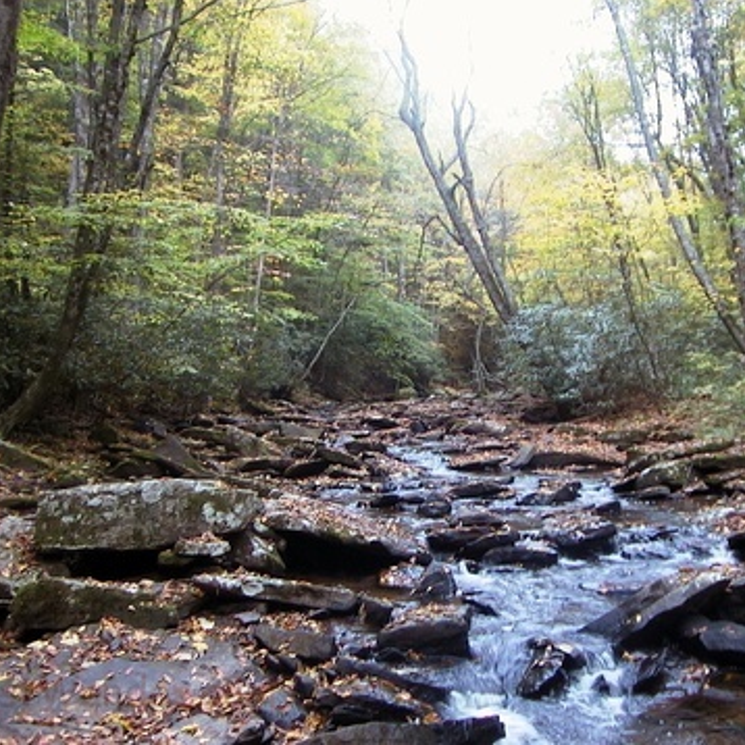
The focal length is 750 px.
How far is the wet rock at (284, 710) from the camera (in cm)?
425.0
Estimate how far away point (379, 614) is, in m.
5.79
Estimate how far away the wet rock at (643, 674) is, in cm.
493.4
